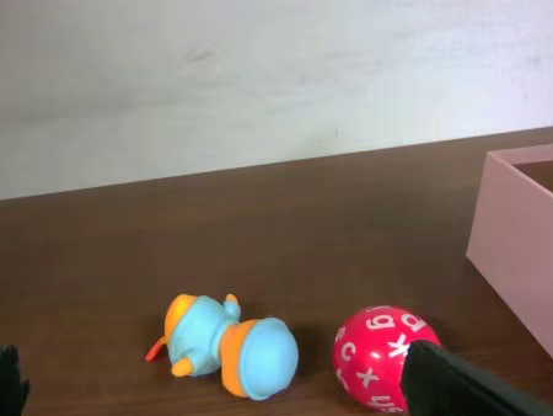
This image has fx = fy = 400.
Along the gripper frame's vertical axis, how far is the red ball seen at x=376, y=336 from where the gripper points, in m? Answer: 0.090 down
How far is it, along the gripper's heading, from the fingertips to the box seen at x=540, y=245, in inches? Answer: 6.0
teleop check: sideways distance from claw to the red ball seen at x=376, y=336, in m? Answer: 0.093 to the right
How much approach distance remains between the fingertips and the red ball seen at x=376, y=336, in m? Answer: 0.109
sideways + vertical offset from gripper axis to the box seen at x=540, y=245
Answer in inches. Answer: 8.2 to the right / 2.1 down
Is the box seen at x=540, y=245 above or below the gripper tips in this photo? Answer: above
